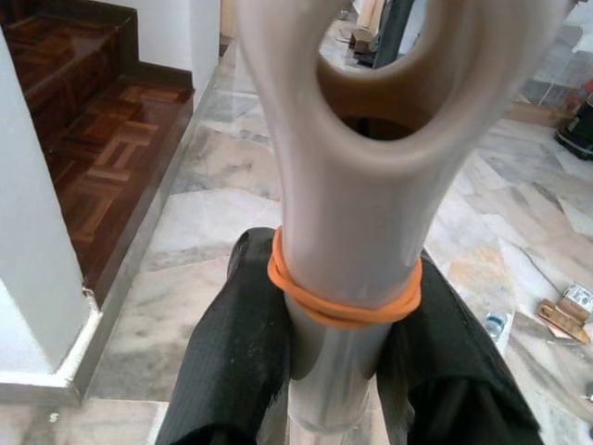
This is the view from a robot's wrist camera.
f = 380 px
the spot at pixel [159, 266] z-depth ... 972 mm.
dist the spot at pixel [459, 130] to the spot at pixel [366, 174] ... 15 mm.
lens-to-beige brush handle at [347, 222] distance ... 62 mm.
